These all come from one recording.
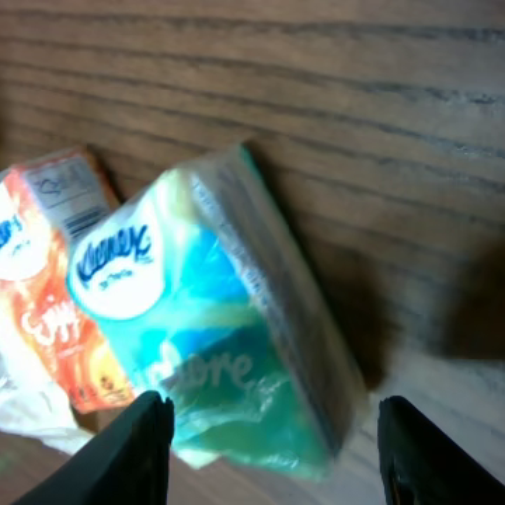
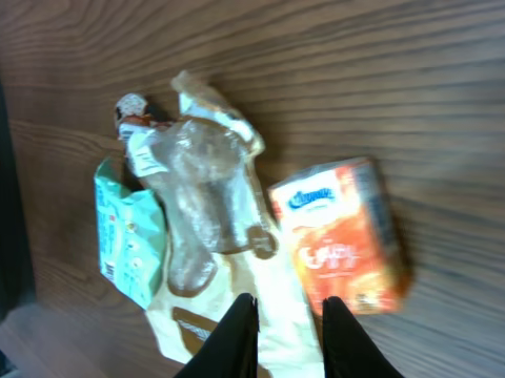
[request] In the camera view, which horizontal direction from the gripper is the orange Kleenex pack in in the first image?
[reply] Left
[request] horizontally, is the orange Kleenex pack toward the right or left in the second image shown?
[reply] Right
